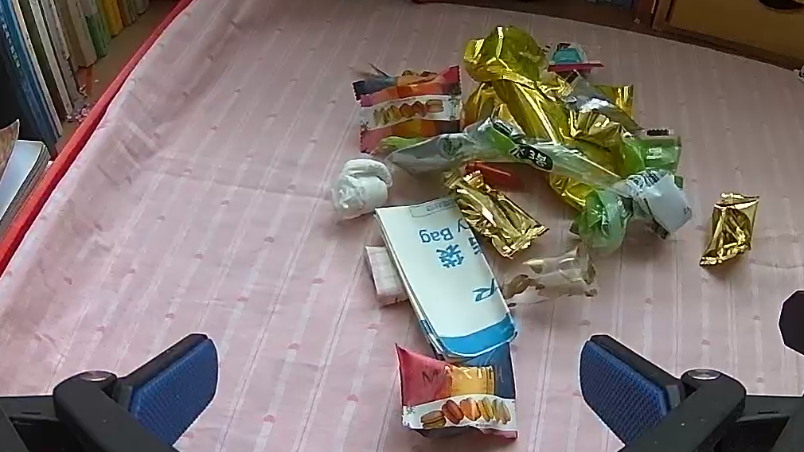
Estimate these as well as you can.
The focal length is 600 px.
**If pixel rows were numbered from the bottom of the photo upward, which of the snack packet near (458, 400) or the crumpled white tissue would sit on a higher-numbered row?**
the crumpled white tissue

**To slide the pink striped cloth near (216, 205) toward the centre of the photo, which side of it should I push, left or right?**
left

